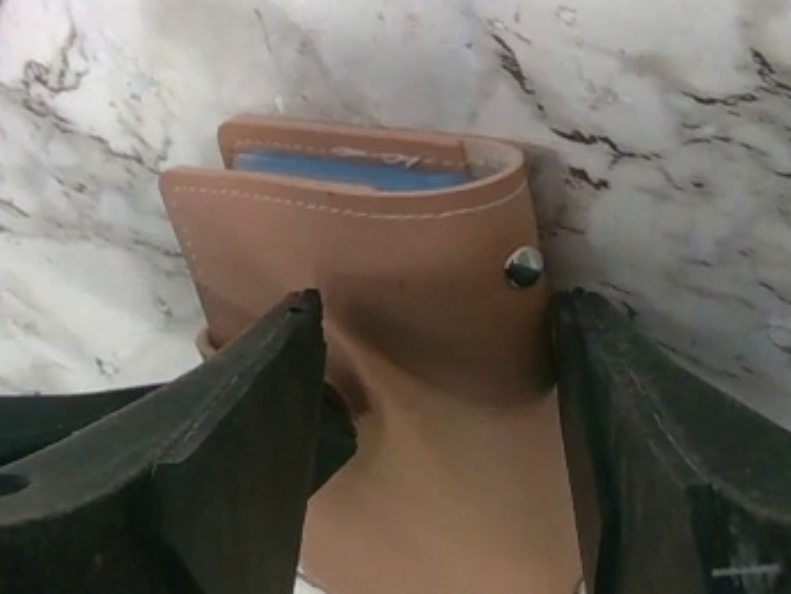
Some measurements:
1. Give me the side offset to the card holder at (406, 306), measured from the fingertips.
0.2 inches left
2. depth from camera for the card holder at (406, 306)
5.5 inches
